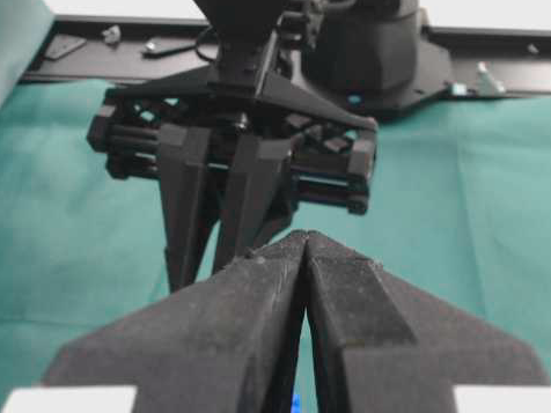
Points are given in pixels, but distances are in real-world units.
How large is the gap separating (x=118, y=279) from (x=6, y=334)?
80 mm

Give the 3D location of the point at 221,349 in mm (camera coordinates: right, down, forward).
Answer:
(-4, 12, 61)

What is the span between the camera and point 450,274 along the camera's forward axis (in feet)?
1.63

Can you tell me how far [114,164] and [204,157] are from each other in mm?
63

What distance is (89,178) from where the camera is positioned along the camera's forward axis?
601 mm

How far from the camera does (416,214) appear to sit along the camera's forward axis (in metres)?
0.55

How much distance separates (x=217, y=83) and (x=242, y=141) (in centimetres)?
3.5

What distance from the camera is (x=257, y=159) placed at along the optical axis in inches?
11.70

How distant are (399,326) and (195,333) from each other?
0.73 inches

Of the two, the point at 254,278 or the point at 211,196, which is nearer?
the point at 254,278

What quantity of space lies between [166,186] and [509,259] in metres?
0.30

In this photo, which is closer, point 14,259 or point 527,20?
point 14,259

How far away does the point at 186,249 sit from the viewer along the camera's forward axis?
0.967 ft

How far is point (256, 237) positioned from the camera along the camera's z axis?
29.6 cm

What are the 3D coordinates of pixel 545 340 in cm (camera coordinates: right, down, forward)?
(16.9, 8.4, 45.3)

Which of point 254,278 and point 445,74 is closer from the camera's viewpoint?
point 254,278

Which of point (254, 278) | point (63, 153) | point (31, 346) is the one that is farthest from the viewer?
point (63, 153)

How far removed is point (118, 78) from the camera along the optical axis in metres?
0.73

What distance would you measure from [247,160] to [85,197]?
1.035 feet

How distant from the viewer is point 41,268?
0.52 m

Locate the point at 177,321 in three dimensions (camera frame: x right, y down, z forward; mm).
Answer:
(-9, 11, 68)

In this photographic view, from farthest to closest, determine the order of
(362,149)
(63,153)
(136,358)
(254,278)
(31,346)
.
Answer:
(63,153) → (31,346) → (362,149) → (254,278) → (136,358)

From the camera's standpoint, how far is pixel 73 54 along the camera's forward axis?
768 millimetres
